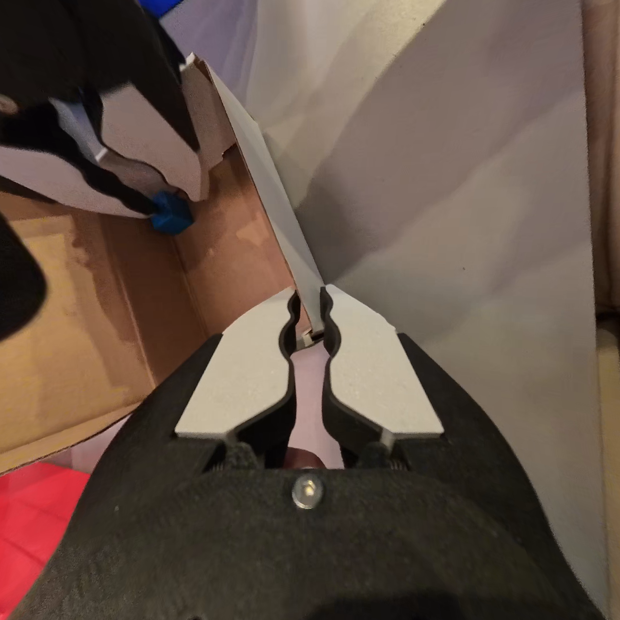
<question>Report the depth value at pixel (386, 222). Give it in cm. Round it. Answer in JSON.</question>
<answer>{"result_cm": 15}</answer>
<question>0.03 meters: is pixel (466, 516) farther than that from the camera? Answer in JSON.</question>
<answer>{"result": true}</answer>
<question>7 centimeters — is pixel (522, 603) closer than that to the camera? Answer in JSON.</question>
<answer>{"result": true}</answer>
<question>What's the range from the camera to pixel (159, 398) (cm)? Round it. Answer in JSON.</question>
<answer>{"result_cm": 7}</answer>
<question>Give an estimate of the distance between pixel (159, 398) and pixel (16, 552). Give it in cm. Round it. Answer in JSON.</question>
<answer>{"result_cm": 22}</answer>
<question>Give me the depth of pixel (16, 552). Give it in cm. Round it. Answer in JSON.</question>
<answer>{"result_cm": 17}</answer>
